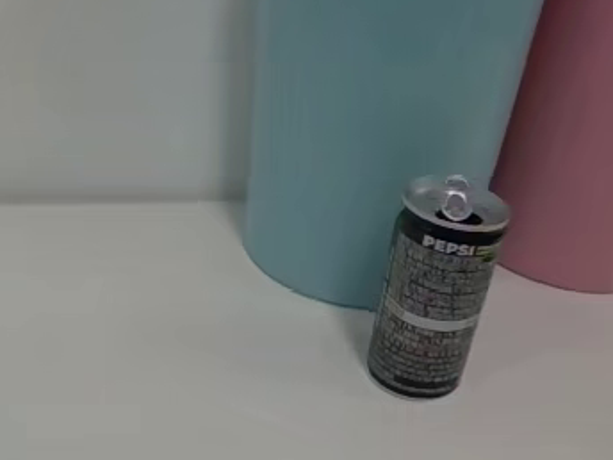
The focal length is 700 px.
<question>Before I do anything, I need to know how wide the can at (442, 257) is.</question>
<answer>4.8 cm or so.</answer>
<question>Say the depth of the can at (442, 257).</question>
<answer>Looks like 31.7 cm.</answer>
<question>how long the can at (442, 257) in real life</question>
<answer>About 11.3 cm, I think.</answer>
